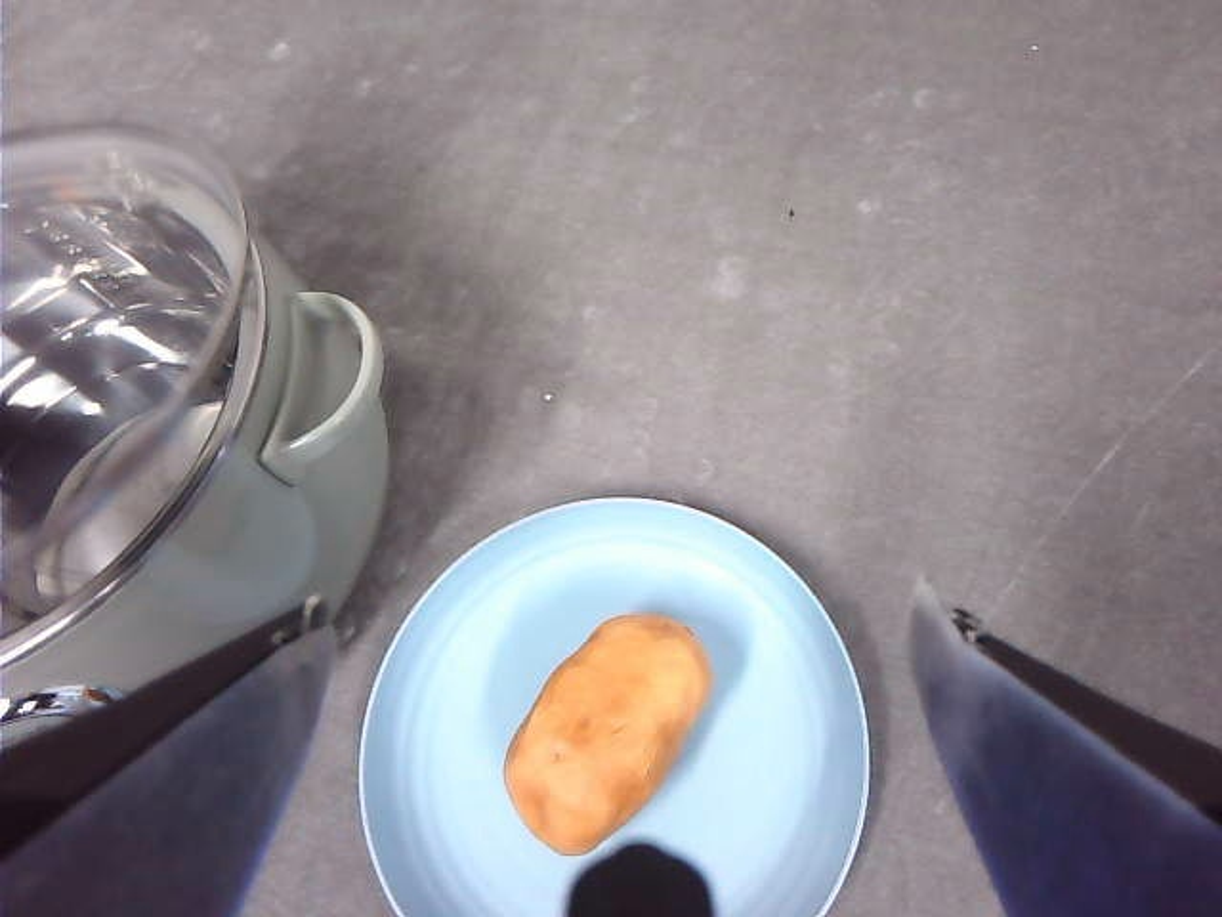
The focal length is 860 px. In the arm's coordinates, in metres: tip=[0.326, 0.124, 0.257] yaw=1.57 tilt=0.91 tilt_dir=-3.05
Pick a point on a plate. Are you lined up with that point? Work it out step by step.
Plate: pixel (757, 807)
Going straight down, the gripper lands at: (689, 828)
Error right in the image ~ 0.027 m
Error up in the image ~ 0.008 m
Image right, in the arm's axes = (cos(yaw), sin(yaw)) = (cos(1.57), sin(1.57)) = (0.001, 1.000)
Image up, in the arm's axes = (-sin(yaw), cos(yaw)) = (-1.000, 0.001)
Move = error right * image right + error up * image up = 0.027 * (0.001, 1.000) + 0.008 * (-1.000, 0.001) = (-0.008, 0.027) m
Target = tip + move = (0.326, 0.124) + (-0.008, 0.027) = (0.318, 0.151) m
Length of the move = sqrt((-0.008)**2 + 0.027**2) = 0.028 m
Lined up (within 0.02 m)? 0.028 >= 0.02, so no
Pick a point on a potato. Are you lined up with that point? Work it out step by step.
Potato: pixel (596, 746)
Going straight down, the gripper lands at: (689, 828)
Error right in the image ~ -0.030 m
Error up in the image ~ 0.021 m
Image right, in the arm's axes = (cos(yaw), sin(yaw)) = (cos(1.57), sin(1.57)) = (0.001, 1.000)
Image up, in the arm's axes = (-sin(yaw), cos(yaw)) = (-1.000, 0.001)
Move = error right * image right + error up * image up = -0.030 * (0.001, 1.000) + 0.021 * (-1.000, 0.001) = (-0.021, -0.030) m
Target = tip + move = (0.326, 0.124) + (-0.021, -0.030) = (0.305, 0.094) m
Length of the move = sqrt((-0.021)**2 + (-0.030)**2) = 0.037 m
Lined up (within 0.02 m)? 0.037 >= 0.02, so no
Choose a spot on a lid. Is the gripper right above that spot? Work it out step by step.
Lid: pixel (125, 239)
Going straight down, the gripper lands at: (689, 828)
Error right in the image ~ -0.229 m
Error up in the image ~ 0.219 m
Image right, in the arm's axes = (cos(yaw), sin(yaw)) = (cos(1.57), sin(1.57)) = (0.001, 1.000)
Image up, in the arm's axes = (-sin(yaw), cos(yaw)) = (-1.000, 0.001)
Move = error right * image right + error up * image up = -0.229 * (0.001, 1.000) + 0.219 * (-1.000, 0.001) = (-0.219, -0.229) m
Target = tip + move = (0.326, 0.124) + (-0.219, -0.229) = (0.107, -0.105) m
Length of the move = sqrt((-0.219)**2 + (-0.229)**2) = 0.317 m
Lined up (within 0.02 m)? 0.317 >= 0.02, so no
